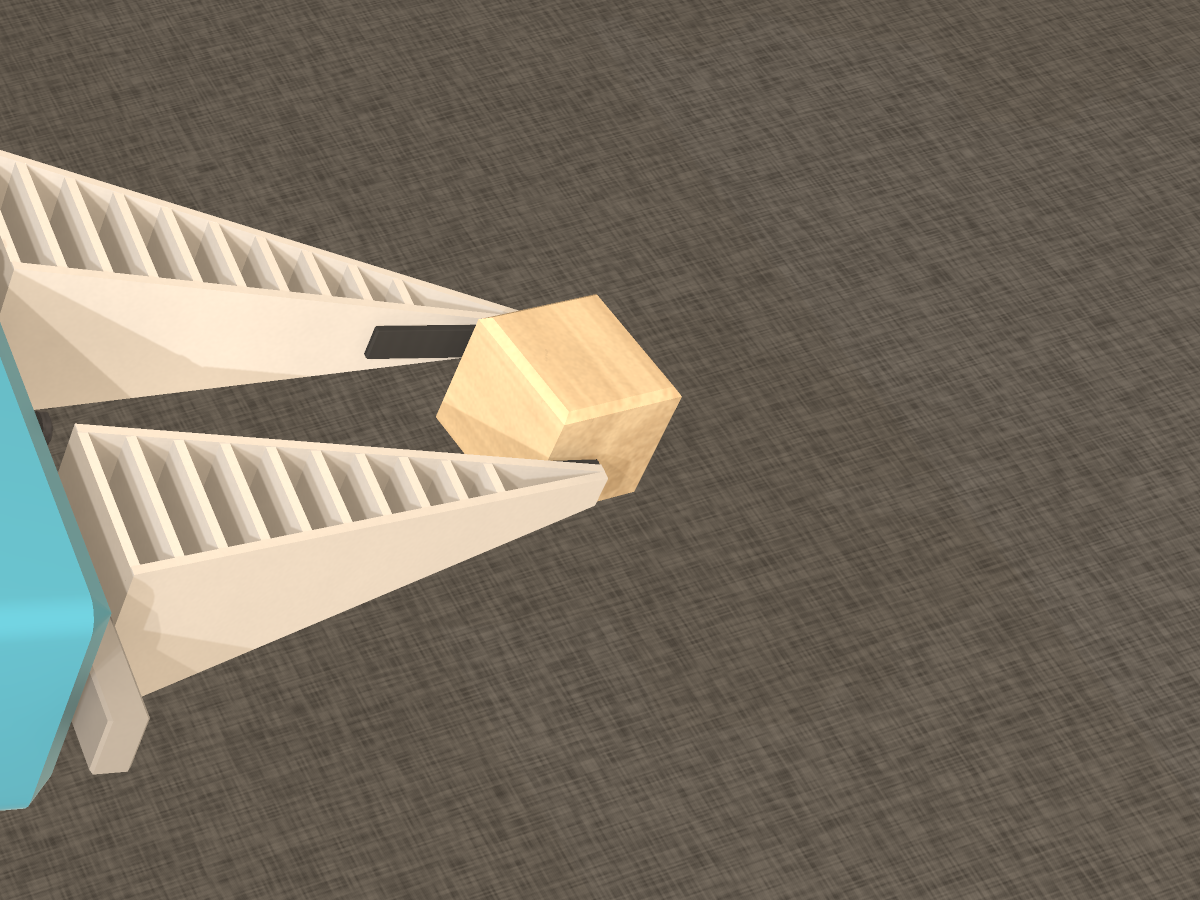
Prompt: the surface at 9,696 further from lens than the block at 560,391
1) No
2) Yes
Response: 1

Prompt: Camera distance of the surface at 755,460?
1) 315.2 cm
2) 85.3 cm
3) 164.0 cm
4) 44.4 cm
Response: 3

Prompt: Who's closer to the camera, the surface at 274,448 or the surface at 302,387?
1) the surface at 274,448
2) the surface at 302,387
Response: 1

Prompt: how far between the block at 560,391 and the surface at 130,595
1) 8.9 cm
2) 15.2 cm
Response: 1

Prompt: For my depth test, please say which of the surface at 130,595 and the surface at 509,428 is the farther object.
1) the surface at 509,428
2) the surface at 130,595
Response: 1

